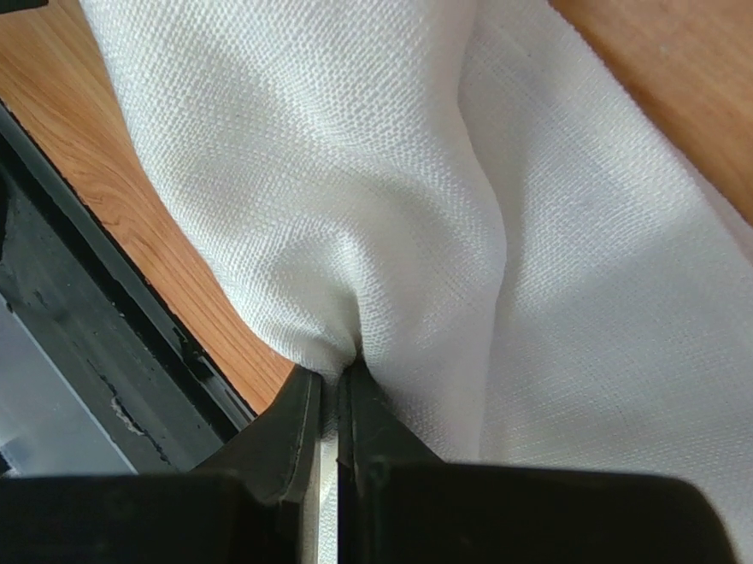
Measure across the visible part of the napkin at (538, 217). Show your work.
Actual size ~ 6.9 cm
Opposite edges: (370, 370), (647, 119)
Apparent size = sqrt((647 - 370)**2 + (370 - 119)**2) = 374 px
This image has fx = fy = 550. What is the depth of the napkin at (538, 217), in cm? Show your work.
Distance from the camera = focal length * actual size / apparent size = 550 * 6.9 / 374 = 10.1 cm
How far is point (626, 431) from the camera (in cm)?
11.9
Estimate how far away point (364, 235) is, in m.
0.106
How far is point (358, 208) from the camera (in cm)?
10.6
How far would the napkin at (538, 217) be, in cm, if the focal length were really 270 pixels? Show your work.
Distance from the camera = focal length * actual size / apparent size = 270 * 6.9 / 374 = 5.0 cm
